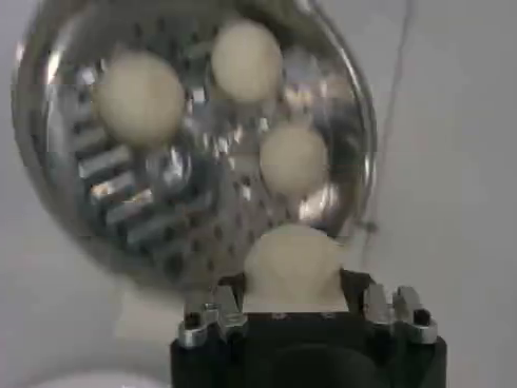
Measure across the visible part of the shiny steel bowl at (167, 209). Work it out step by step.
True size ≈ 28.4 cm
Opposite edges: (18, 143), (375, 143)
Size in pixels = 375 - 18 = 357 px
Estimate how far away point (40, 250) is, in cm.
39.5
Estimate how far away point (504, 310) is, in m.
0.618
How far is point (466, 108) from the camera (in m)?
0.649
